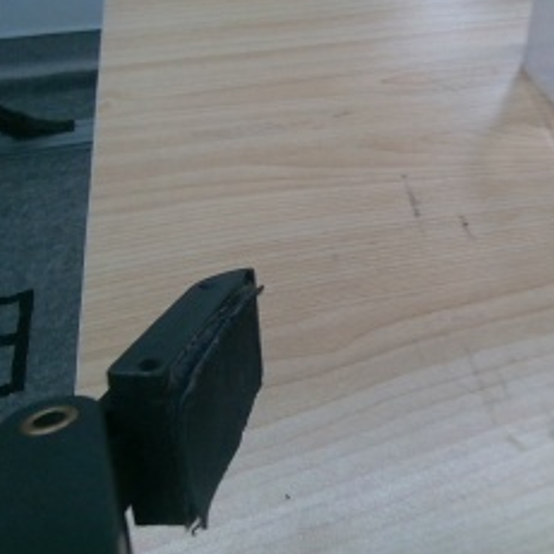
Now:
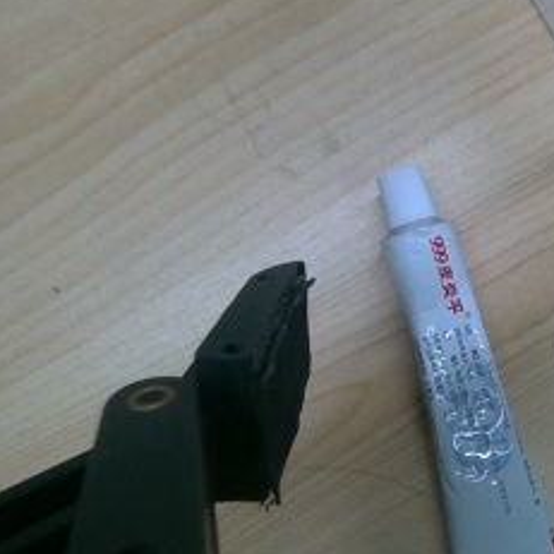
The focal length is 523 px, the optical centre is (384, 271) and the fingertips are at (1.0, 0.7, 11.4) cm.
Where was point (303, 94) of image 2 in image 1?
[535, 383]
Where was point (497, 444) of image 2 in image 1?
out of view
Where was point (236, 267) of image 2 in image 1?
[458, 518]
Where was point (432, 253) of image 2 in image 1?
out of view
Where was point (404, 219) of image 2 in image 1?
out of view
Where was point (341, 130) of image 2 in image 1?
out of view
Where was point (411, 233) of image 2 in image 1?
out of view
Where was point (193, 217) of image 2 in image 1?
[426, 461]
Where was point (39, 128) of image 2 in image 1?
[314, 354]
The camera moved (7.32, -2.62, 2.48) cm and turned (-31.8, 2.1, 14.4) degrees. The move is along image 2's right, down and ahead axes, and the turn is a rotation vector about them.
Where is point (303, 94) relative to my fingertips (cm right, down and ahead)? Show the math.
In image 1: (535, 383)
Lens distortion: small
Without the rotation = (535, 383) rotated by (31.8, -2.1, -14.4) degrees = (508, 45)
Shift in x = 508 − 303 = 205 px
Pixels from centre = 508 − 384 = 124 px
Depth = (focal length × move right − pixels from centre × move ahead) ÷ shift = (523 × 7.32 − 124 × 2.48) ÷ 205 = (3828.36 − 307.52) ÷ 205 = 3520.84 ÷ 205 = 17.2 cm
Right of the camera = (x − centre x) × depth ÷ focal length = (303 − 384) × 17.2 ÷ 523 = -2.7 cm
Down from the camera = (y − centre y) × depth ÷ focal length = (94 − 271) × 17.2 ÷ 523 = -5.8 cm
Offset = (right, down, depth) − fingertips = (-2.7, -5.8, 17.2) − (1.0, 0.7, 11.4) = (-3.7, -6.5, 5.8) cm
Between the fingers? no
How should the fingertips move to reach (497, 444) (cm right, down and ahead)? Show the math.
In image 1: out of view, so can't triangulate
Estimated depth ≈ 14.3 cm
Right of the camera = (x − centre x) × depth ÷ focal length = (497 − 384) × 14.3 ÷ 523 = 3.1 cm
Down from the camera = (y − centre y) × depth ÷ focal length = (444 − 271) × 14.3 ÷ 523 = 4.7 cm
Offset = (right, down, depth) − fingertips = (3.1, 4.7, 14.3) − (1.0, 0.7, 11.4) = (2.1, 4.0, 2.9) cm
Between the fingers? no
